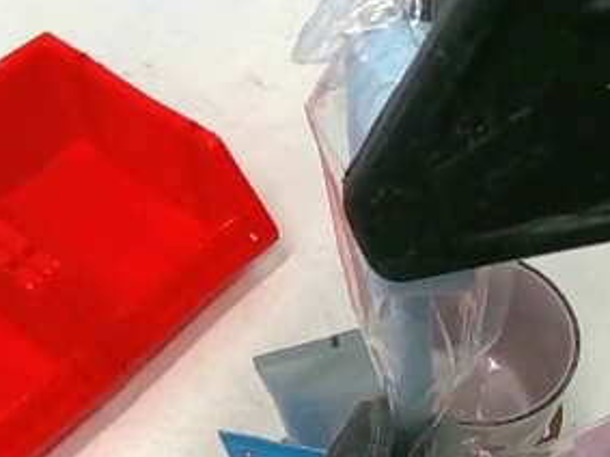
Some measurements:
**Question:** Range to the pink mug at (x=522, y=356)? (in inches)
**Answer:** 16.1 in

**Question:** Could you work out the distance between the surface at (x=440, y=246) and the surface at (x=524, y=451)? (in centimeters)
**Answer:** 29.7 cm

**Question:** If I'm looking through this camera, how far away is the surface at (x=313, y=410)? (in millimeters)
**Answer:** 274 mm

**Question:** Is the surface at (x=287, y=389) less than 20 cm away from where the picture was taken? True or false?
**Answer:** false

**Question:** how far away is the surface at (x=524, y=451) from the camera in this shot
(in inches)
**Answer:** 14.2 in

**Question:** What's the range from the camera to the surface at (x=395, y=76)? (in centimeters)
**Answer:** 10.0 cm

